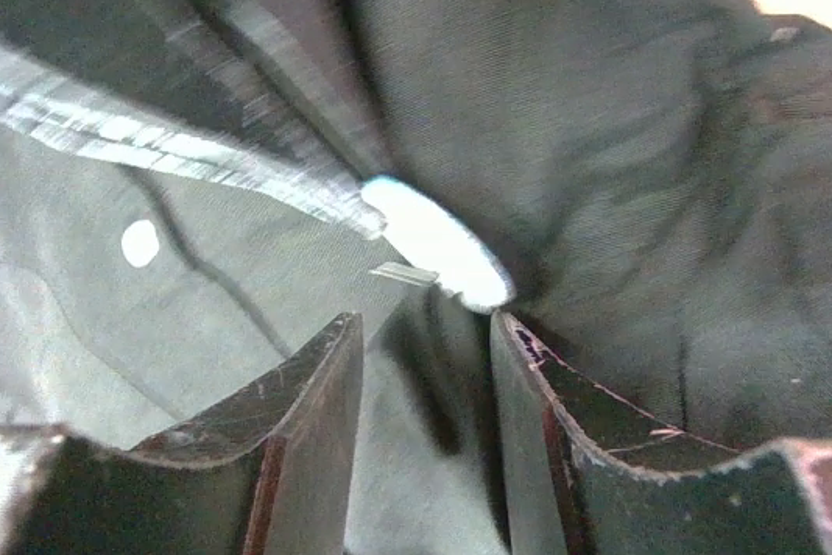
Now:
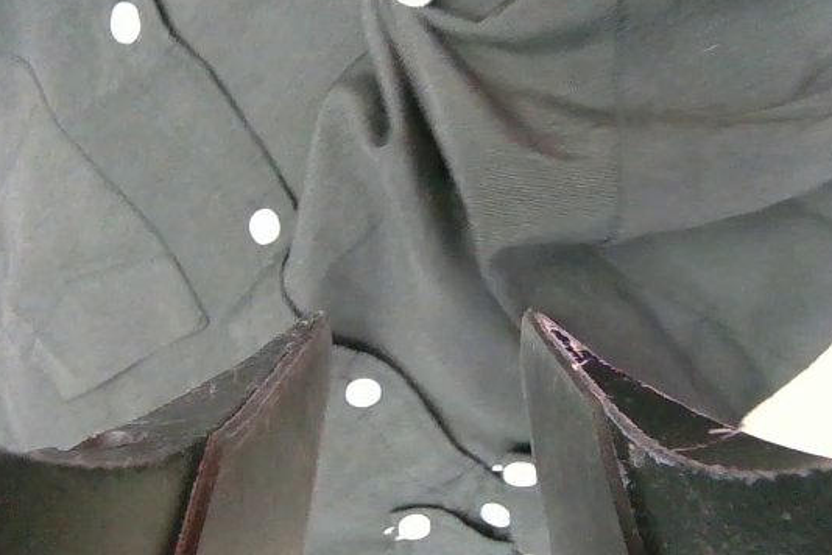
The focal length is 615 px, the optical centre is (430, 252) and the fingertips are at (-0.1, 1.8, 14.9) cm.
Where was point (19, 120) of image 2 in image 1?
[43, 324]
